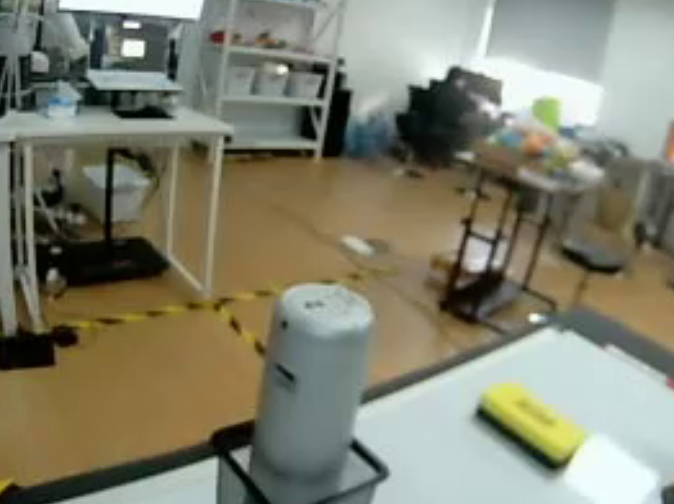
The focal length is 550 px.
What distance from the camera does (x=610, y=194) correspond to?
3.285 metres

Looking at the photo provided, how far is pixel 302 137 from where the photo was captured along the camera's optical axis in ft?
16.976

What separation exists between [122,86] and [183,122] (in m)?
0.283

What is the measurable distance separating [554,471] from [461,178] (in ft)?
17.421

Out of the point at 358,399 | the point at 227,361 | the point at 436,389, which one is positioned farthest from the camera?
the point at 227,361

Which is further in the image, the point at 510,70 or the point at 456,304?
the point at 510,70

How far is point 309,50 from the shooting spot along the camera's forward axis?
4.965 m

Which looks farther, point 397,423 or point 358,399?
point 397,423

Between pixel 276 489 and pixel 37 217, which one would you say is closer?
pixel 276 489

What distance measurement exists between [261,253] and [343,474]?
2593mm

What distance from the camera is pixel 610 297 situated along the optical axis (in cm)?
304.9

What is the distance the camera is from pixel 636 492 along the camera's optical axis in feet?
1.395

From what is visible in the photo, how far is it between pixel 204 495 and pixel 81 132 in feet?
5.020

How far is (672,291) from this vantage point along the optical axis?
3.383 m

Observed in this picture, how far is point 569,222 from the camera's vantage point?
3.599 m

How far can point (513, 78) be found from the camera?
5132 millimetres

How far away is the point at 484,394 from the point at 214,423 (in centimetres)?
124.4

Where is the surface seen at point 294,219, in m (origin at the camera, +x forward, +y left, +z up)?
(3.415, 0.266, 0.201)

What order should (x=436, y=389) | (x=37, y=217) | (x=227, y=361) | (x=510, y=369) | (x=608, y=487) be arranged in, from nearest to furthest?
(x=608, y=487) → (x=436, y=389) → (x=510, y=369) → (x=227, y=361) → (x=37, y=217)

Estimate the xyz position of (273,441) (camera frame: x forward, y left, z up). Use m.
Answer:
(0.263, 0.032, -0.096)

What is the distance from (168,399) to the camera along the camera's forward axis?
1628 millimetres

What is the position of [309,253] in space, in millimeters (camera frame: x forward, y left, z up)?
(2959, 146, -7)

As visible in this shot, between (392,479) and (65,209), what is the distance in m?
2.744
